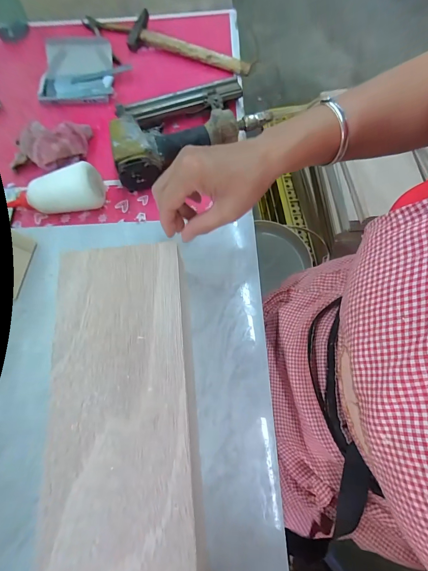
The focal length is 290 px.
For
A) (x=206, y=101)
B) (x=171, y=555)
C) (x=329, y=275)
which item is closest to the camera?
(x=171, y=555)

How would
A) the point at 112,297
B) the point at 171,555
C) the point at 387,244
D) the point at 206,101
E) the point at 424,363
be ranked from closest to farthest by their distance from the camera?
1. the point at 424,363
2. the point at 387,244
3. the point at 171,555
4. the point at 112,297
5. the point at 206,101

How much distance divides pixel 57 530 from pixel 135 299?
19.9 centimetres

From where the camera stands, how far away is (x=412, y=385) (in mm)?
157

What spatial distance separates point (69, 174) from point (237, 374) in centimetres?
36.2

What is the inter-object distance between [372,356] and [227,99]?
0.48 meters

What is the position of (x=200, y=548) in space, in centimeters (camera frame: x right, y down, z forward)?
(-1.4, 27.1, 29.3)

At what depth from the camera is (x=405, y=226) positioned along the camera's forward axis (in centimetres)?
18.6

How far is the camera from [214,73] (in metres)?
0.54

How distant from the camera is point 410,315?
0.17 m

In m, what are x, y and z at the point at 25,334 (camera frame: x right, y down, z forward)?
(-0.243, 0.064, 0.375)

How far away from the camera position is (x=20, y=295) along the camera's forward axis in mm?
393

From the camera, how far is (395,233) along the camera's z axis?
190mm

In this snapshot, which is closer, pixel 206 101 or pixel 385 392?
pixel 385 392

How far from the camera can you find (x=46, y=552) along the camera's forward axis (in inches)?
9.01

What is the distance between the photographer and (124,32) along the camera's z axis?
60.2 centimetres

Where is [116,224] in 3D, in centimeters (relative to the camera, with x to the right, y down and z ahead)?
(-14.3, -8.8, 42.6)

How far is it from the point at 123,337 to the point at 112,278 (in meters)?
0.06

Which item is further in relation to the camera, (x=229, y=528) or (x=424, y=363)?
(x=229, y=528)

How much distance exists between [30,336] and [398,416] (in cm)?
40.4

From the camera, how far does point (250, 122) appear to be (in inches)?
17.80

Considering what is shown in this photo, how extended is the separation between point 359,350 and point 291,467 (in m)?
0.24
